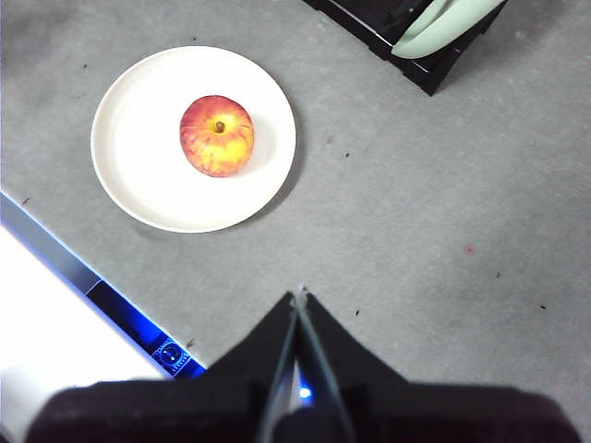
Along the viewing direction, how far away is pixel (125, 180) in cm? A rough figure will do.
42 centimeters.
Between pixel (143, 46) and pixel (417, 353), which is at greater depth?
Pixel (143, 46).
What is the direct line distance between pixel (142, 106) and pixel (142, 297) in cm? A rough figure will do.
20 centimeters.
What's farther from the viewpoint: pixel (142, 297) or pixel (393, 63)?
Pixel (393, 63).
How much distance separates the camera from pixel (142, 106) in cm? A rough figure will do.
44 centimeters.
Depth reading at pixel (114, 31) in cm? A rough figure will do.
47 centimeters.
